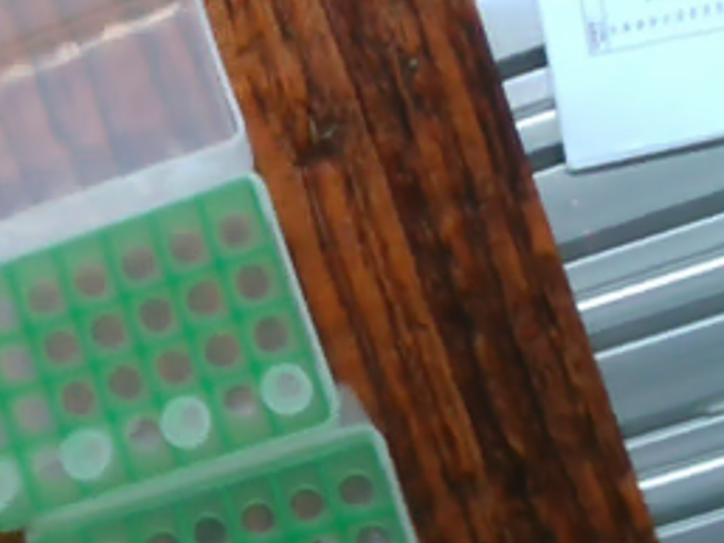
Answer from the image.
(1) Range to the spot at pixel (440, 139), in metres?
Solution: That's 0.565 m.
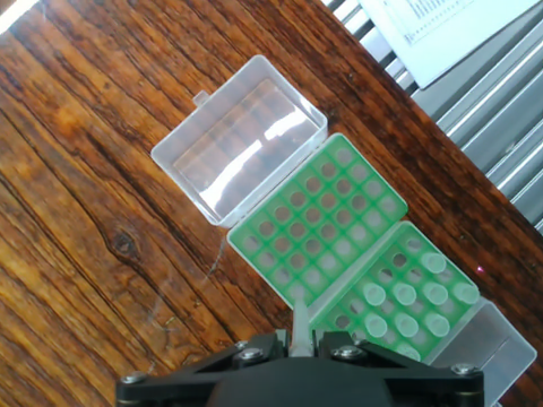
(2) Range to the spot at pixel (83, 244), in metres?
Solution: That's 0.532 m.
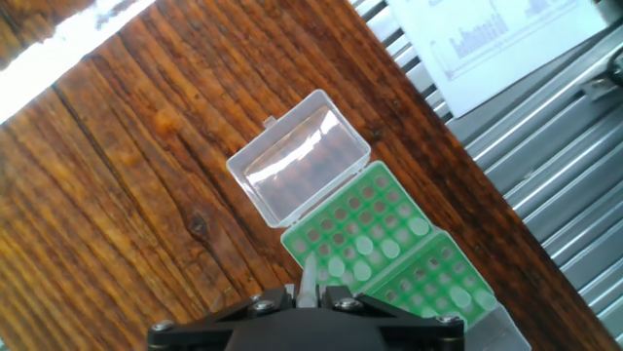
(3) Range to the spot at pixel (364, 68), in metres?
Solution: That's 0.534 m.
